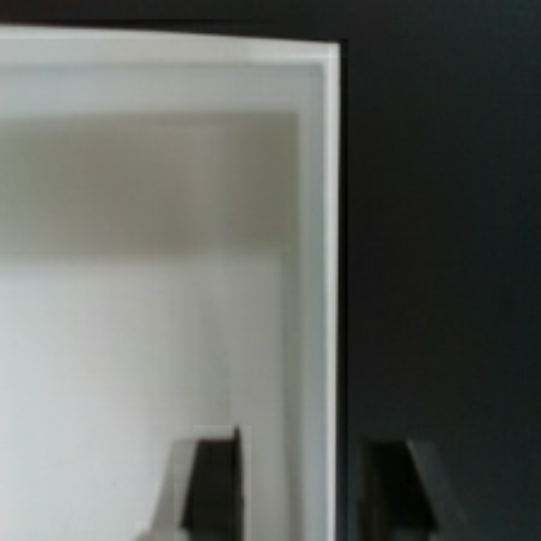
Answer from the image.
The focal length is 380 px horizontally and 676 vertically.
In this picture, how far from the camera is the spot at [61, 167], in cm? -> Roughly 16.7 cm from the viewpoint.
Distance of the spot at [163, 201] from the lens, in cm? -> 17.2 cm from the camera.
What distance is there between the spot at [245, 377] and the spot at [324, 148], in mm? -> About 73 mm apart.
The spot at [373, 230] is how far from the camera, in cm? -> It's roughly 18.6 cm from the lens.
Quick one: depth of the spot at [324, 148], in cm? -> 17.9 cm, roughly.
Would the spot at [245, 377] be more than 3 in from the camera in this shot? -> Yep.
